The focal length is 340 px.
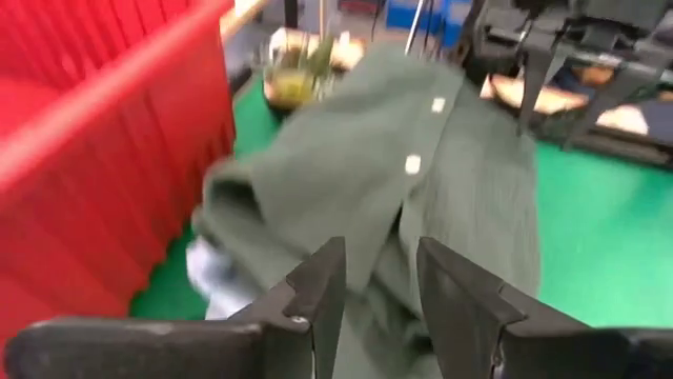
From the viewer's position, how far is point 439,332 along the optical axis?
83 mm

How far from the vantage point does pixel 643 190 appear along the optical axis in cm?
49.3

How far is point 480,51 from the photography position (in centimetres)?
31.5

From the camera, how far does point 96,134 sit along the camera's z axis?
0.742 ft

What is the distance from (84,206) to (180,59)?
132 millimetres

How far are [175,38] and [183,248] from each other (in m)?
0.22

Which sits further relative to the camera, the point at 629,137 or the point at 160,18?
the point at 629,137

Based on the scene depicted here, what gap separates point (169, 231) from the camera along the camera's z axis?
14.22 inches

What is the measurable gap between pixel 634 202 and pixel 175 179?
599 mm

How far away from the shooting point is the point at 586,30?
0.26 m

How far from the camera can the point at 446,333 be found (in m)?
0.08

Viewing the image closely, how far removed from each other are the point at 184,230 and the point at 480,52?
0.37m

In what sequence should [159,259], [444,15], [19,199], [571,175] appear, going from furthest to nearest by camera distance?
[444,15] → [571,175] → [159,259] → [19,199]

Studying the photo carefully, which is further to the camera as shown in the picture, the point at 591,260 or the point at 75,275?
the point at 591,260

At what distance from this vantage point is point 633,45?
246mm

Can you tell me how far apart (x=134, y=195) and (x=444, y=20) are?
7.864 feet

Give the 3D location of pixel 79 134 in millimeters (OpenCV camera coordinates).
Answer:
(-154, -35, 200)

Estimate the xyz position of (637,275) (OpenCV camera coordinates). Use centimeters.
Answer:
(35.5, 9.7, 40.1)

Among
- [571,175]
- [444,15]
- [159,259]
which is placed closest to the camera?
[159,259]

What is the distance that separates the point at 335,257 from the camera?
8.7 cm

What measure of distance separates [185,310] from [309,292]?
323 mm

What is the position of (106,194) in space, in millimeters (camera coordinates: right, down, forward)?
(-176, 1, 254)
